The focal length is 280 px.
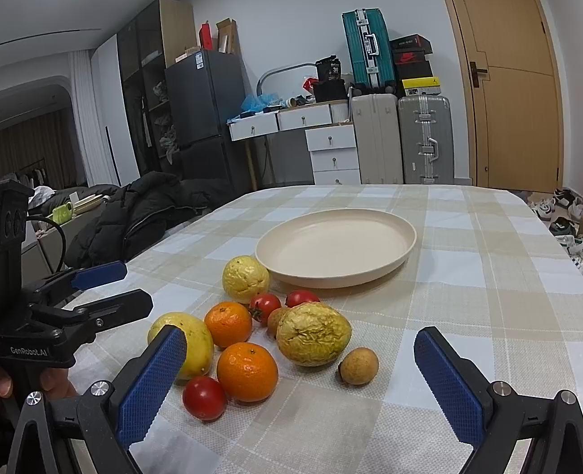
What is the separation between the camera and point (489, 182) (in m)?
2.326

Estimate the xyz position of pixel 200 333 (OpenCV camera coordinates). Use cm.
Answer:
(-6.7, 7.0, 18.6)

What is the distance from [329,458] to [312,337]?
0.266ft

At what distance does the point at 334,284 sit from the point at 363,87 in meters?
2.050

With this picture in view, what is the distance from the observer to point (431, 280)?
26.3 cm

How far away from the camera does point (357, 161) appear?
6.720 ft

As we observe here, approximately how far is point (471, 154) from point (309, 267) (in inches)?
111.12

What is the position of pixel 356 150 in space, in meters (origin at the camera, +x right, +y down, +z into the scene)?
(0.497, -0.671, 2.011)

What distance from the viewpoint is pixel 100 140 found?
9.725 ft

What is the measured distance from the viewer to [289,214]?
53.1 cm

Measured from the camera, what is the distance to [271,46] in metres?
2.431

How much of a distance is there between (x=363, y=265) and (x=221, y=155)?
2506mm

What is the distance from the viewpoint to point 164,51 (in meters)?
2.290

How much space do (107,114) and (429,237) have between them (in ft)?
13.035

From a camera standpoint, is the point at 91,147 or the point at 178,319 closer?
the point at 178,319

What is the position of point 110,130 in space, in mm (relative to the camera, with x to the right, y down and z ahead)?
(-2398, -1445, 2888)

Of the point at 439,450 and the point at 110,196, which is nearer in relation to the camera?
the point at 439,450

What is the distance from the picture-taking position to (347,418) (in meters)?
0.144

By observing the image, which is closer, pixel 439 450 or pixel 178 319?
pixel 439 450

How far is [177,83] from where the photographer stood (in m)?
2.420

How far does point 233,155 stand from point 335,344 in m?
2.676

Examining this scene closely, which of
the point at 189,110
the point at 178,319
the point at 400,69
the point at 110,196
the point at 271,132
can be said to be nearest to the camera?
the point at 178,319

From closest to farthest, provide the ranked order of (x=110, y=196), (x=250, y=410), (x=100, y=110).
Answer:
(x=250, y=410), (x=110, y=196), (x=100, y=110)
